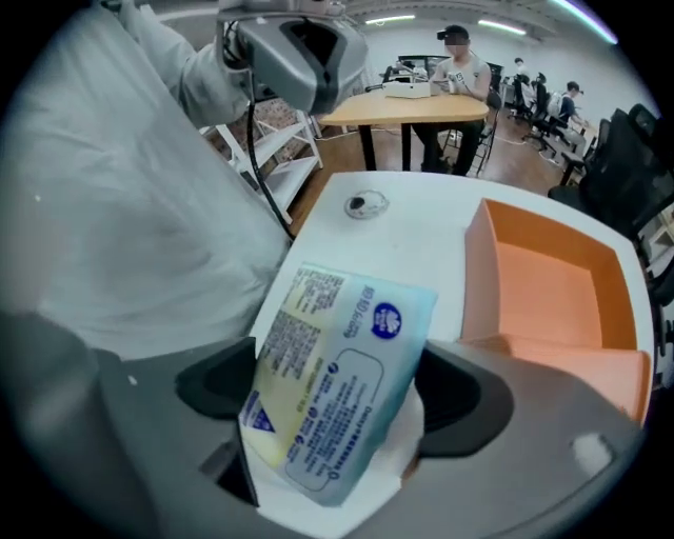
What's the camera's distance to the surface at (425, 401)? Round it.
From the viewpoint of this photo, the surface at (425, 401) is 0.06 metres away.
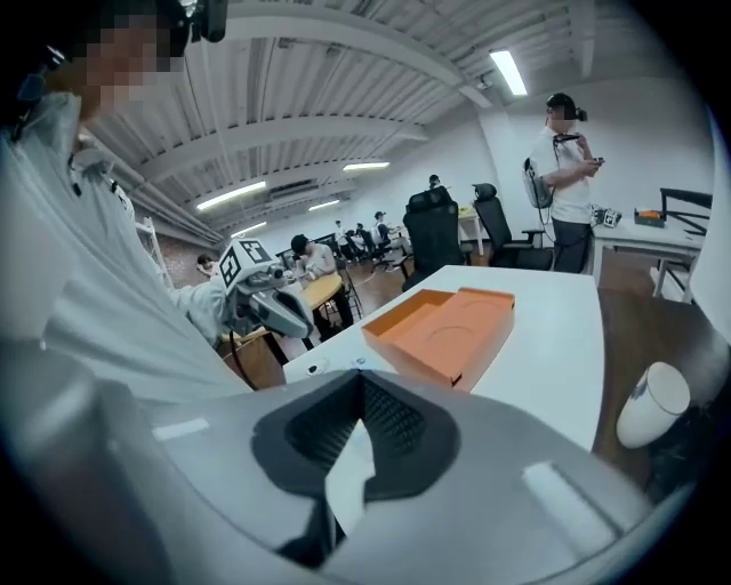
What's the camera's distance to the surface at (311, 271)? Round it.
From the viewpoint of this photo, the surface at (311, 271) is 1.60 metres away.
